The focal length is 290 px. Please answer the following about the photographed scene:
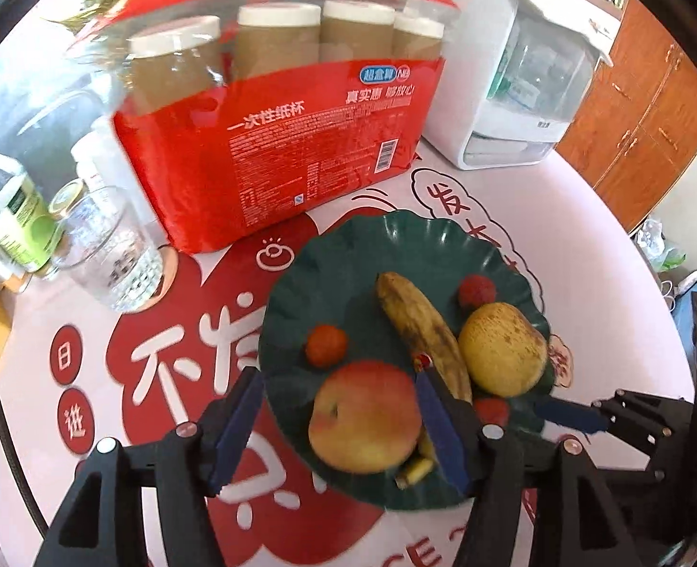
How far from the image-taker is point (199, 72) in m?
0.116

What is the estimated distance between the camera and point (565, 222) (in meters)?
0.345

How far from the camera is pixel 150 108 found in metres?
0.114

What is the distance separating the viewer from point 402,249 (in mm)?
253

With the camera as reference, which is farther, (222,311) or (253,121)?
(222,311)

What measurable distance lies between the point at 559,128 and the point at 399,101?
28.7 cm

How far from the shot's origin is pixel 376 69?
178 millimetres

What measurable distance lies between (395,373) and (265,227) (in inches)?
7.01

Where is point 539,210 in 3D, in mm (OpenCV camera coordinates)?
(270, -106, 344)

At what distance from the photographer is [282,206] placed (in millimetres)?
248

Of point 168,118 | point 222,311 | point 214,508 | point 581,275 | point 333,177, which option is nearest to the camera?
point 168,118

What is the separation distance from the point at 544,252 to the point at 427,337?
0.236m

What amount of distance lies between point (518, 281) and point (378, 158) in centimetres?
18.0

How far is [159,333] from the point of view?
0.206 m

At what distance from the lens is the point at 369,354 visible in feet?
0.697

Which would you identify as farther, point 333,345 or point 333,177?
point 333,177

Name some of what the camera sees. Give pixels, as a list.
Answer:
- glass (109, 256)

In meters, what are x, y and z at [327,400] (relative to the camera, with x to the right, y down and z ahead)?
(-0.012, 0.066, 0.156)
